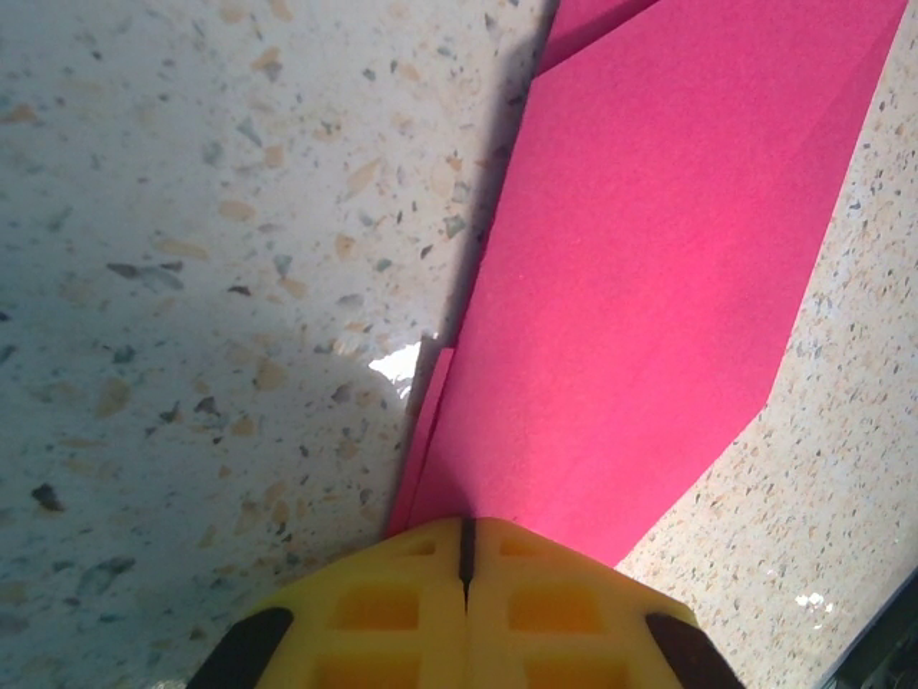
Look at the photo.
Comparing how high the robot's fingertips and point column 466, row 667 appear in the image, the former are higher.
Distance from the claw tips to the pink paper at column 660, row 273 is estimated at 58 millimetres.
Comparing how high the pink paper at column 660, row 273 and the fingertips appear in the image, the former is higher.
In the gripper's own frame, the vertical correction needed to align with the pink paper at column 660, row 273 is 39 millimetres up.
